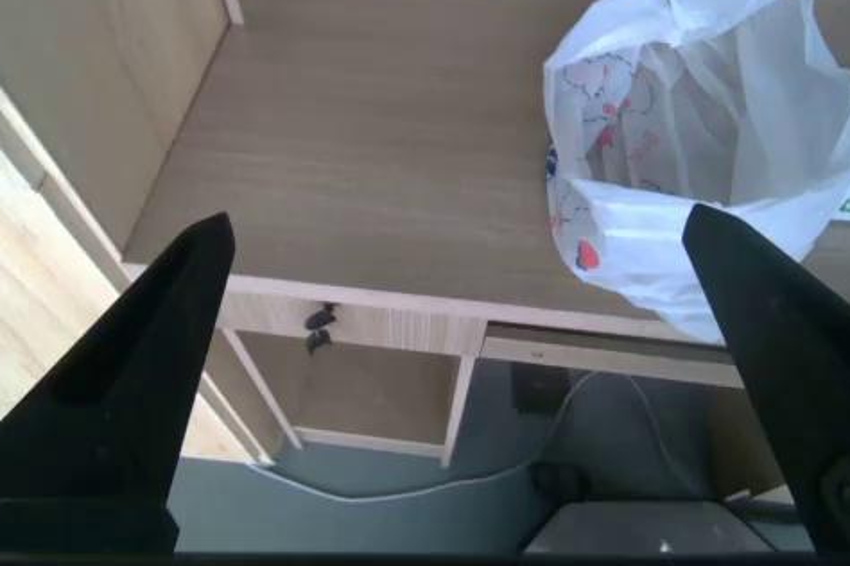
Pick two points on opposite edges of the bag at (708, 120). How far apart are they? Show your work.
Actual size ~ 29.7 cm
Edges: (564, 265), (814, 15)
Apparent size = sqrt((814 - 564)**2 + (265 - 15)**2) = 354 px
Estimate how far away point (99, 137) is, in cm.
46.0
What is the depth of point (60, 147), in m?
0.415
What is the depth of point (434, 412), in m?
1.041
